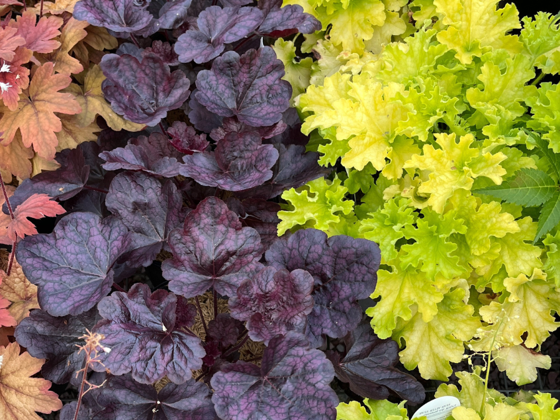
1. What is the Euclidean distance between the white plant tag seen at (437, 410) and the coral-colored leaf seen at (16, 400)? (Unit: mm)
306mm.
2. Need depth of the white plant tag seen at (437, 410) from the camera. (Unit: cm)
60.0cm.
